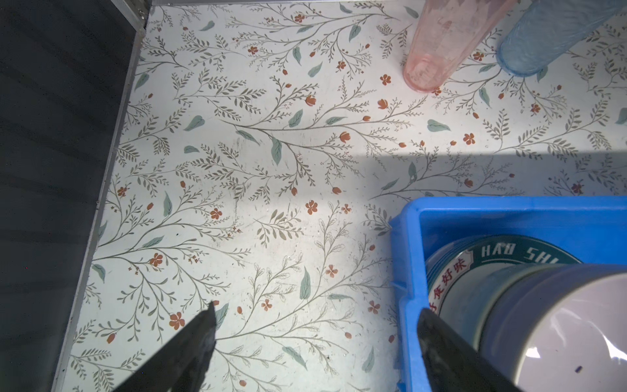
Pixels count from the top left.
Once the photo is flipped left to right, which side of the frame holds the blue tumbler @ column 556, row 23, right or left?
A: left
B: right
A

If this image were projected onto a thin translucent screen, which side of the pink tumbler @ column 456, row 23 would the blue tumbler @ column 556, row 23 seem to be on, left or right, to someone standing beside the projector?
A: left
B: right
B

